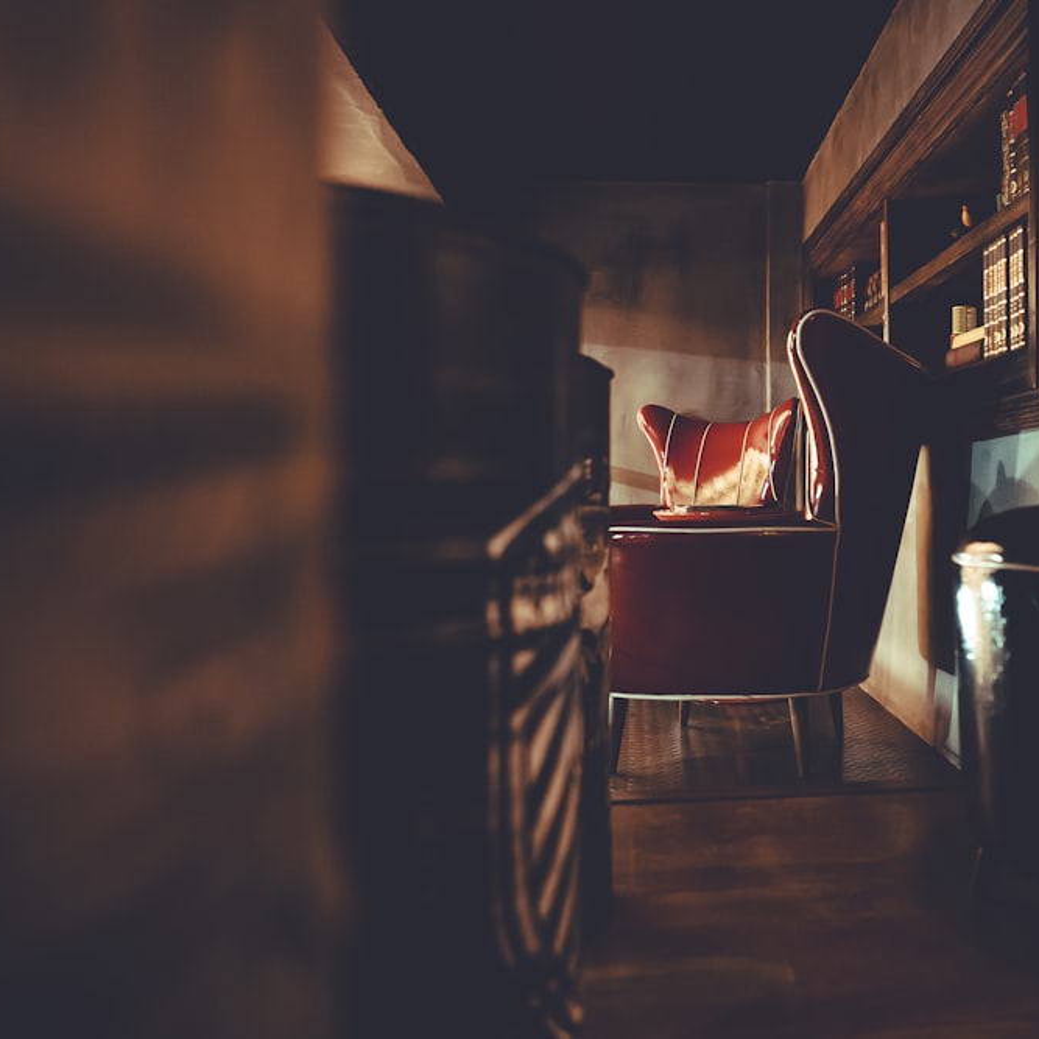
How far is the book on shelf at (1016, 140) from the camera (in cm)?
185.0
